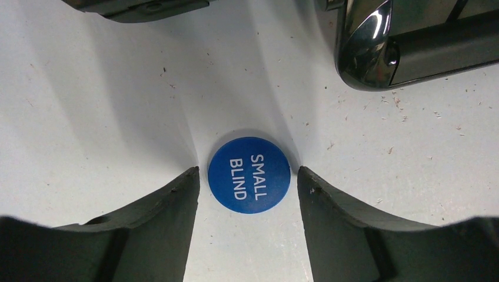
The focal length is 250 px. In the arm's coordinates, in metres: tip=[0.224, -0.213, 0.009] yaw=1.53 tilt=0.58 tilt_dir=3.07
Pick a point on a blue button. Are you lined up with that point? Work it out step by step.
Blue button: pixel (248, 170)
Going straight down, the gripper lands at: (248, 173)
Error right in the image ~ 0.000 m
Error up in the image ~ 0.003 m
Image right, in the arm's axes = (cos(yaw), sin(yaw)) = (cos(1.53), sin(1.53)) = (0.041, 0.999)
Image up, in the arm's axes = (-sin(yaw), cos(yaw)) = (-0.999, 0.041)
Move = error right * image right + error up * image up = 0.000 * (0.041, 0.999) + 0.003 * (-0.999, 0.041) = (-0.003, 0.000) m
Target = tip + move = (0.224, -0.213) + (-0.003, 0.000) = (0.221, -0.213) m
Distance to move = sqrt((-0.003)**2 + 0.000**2) = 0.003 m
Lined up (within 0.02 m)? 0.003 < 0.02, so yes
